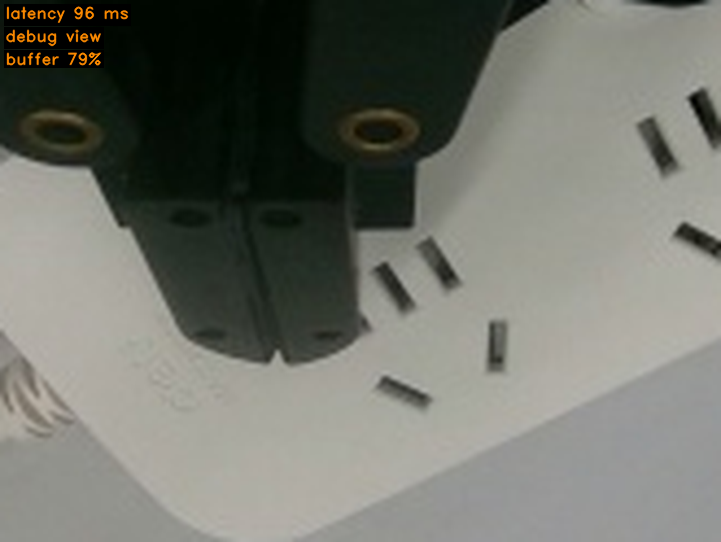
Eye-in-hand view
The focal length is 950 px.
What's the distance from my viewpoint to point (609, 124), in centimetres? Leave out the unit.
11.0
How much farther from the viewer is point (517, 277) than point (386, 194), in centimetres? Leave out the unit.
2.6
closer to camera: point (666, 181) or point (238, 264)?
point (238, 264)
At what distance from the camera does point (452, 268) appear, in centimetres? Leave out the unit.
11.8
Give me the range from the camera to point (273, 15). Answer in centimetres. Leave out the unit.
8.6
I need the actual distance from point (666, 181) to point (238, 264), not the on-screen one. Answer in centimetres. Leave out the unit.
5.4
